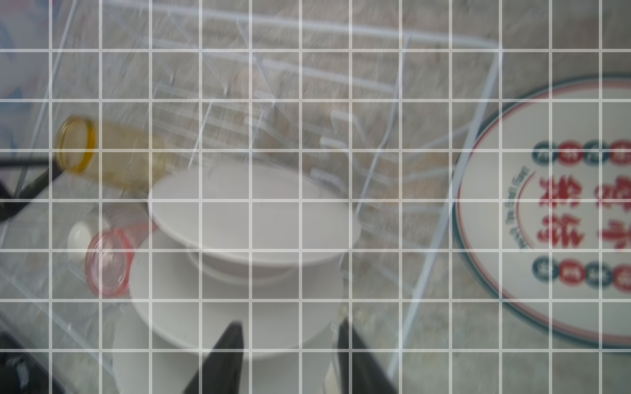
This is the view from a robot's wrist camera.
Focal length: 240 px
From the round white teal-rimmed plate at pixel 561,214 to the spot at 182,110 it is 45.1 centimetres.
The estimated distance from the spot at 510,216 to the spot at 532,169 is 4.3 centimetres.
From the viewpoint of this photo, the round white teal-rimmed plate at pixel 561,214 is 23.1 centimetres away.
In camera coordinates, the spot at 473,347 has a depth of 24.6 centimetres.
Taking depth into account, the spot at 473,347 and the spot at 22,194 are 52.5 centimetres apart.
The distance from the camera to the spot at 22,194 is 25.9 centimetres.
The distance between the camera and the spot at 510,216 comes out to 23.9 centimetres.
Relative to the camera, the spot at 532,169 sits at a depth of 23.8 centimetres.
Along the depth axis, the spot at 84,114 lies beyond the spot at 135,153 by 11.9 centimetres.
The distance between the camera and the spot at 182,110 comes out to 35.0 centimetres.
